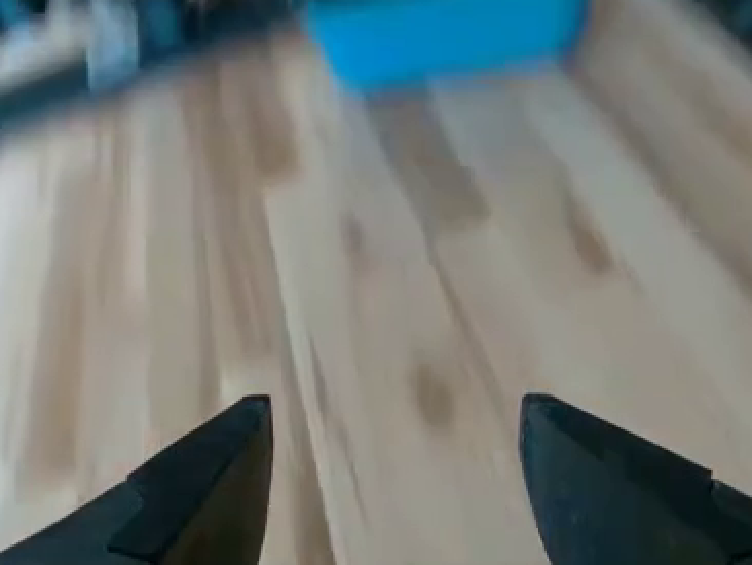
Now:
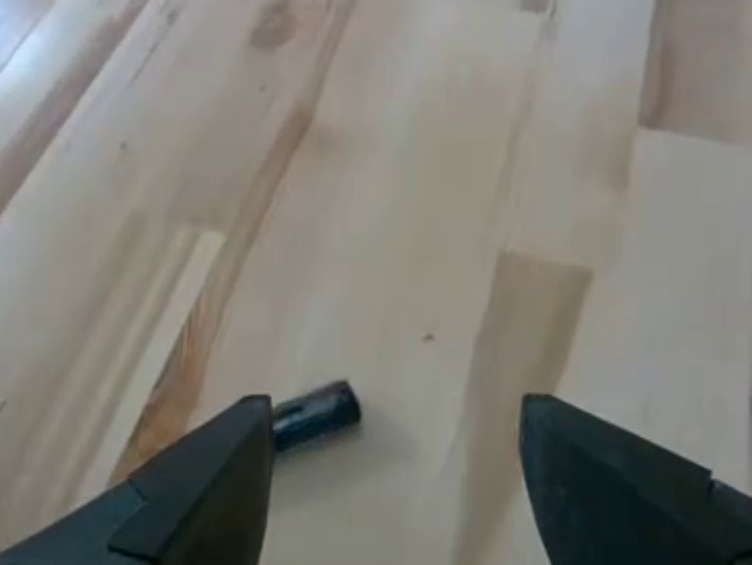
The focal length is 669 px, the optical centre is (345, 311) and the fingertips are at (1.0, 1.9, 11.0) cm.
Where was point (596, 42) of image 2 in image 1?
[675, 272]
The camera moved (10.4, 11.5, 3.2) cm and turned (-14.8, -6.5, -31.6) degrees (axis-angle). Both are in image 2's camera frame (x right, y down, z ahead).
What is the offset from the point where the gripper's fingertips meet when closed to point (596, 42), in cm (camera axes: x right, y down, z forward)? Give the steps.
In image 1: (675, 272)
Lens distortion: small
Without the rotation = (675, 272) rotated by (14.8, 6.5, 31.6) degrees = (794, 313)
Parallax in y = 313 − 42 = 271 px
Pixels from centre = 313 − 311 = 2 px
Depth = (focal length × move down − pixels from centre × move ahead) ÷ parallax = (669 × 11.5 − 2 × 3.2) ÷ 271 = (7693.5 − 6.4) ÷ 271 = 7687.1 ÷ 271 = 28.4 cm
Right of the camera = (x − centre x) × depth ÷ focal length = (596 − 345) × 28.4 ÷ 669 = 10.7 cm
Down from the camera = (y − centre y) × depth ÷ focal length = (42 − 311) × 28.4 ÷ 669 = -11.4 cm
Offset = (right, down, depth) − fingertips = (10.7, -11.4, 28.4) − (1.0, 1.9, 11.0) = (9.7, -13.3, 17.4) cm
Would the fingertips close on that exact spot? no
